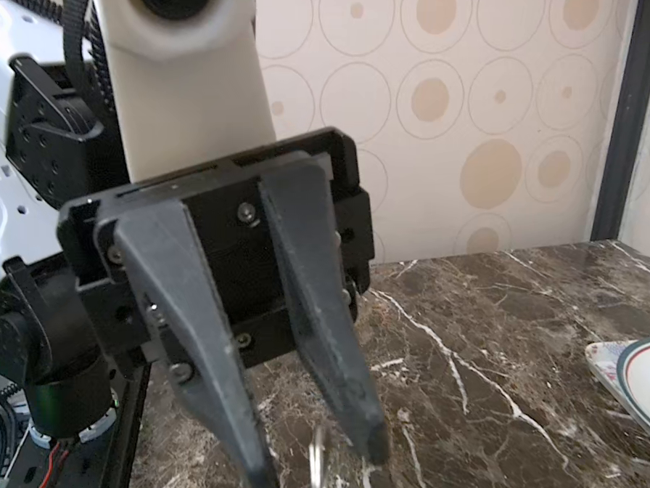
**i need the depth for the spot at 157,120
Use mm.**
About 152 mm.

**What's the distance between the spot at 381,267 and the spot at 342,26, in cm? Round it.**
My estimate is 31 cm.

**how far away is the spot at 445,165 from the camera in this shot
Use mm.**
Its depth is about 758 mm.

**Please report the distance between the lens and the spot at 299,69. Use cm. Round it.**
The depth is 66 cm.

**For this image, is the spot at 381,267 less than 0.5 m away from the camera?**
No

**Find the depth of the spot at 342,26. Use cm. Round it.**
About 66 cm.

